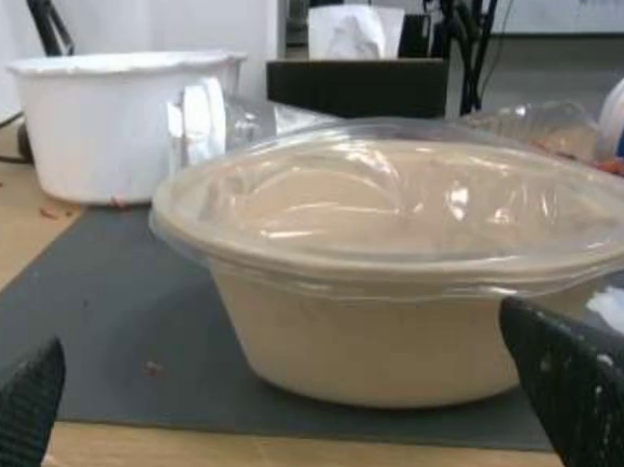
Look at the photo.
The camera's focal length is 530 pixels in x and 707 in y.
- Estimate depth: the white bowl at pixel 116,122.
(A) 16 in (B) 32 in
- A
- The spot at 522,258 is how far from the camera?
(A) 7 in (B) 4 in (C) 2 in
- A
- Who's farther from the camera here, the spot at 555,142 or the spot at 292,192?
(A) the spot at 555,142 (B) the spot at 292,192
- A
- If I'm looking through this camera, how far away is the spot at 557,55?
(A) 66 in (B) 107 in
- B
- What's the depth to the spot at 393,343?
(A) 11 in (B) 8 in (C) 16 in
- B
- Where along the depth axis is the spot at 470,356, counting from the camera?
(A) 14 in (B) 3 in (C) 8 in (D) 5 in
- C
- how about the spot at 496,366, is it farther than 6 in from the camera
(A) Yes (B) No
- A
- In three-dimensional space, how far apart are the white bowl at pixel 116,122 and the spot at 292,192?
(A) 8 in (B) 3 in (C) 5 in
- A
